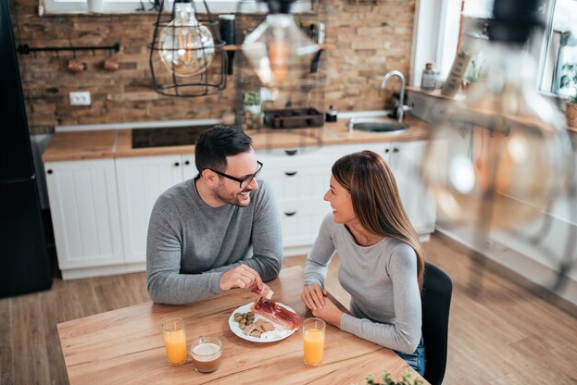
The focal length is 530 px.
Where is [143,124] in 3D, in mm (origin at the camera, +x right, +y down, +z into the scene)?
(-1014, -475, 3689)

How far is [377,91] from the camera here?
13.3 ft

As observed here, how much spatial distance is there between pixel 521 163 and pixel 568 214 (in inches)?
1.9

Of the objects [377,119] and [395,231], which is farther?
[377,119]

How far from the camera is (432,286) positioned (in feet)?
5.69

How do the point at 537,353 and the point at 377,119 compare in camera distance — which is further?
the point at 377,119

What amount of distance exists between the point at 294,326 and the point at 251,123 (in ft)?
6.33

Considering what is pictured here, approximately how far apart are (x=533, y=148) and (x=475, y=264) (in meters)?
0.12

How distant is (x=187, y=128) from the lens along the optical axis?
3.70m

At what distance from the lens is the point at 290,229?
3586 mm

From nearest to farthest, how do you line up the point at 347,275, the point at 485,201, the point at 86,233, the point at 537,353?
the point at 485,201, the point at 347,275, the point at 537,353, the point at 86,233

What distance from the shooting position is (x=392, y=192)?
166 centimetres

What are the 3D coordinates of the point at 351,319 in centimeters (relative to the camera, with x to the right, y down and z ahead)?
(19, 38, 157)

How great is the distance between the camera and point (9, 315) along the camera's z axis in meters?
2.98

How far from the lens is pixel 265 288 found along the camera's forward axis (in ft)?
5.65

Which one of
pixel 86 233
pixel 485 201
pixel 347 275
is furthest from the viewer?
pixel 86 233

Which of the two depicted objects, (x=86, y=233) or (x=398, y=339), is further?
(x=86, y=233)

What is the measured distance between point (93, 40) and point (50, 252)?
147 centimetres

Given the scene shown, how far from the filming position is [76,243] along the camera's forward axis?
324cm

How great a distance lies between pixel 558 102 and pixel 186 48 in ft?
3.81

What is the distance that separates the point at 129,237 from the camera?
3.31 metres

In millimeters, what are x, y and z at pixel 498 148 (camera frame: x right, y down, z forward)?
(157, -33, 394)

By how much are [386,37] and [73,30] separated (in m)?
2.19
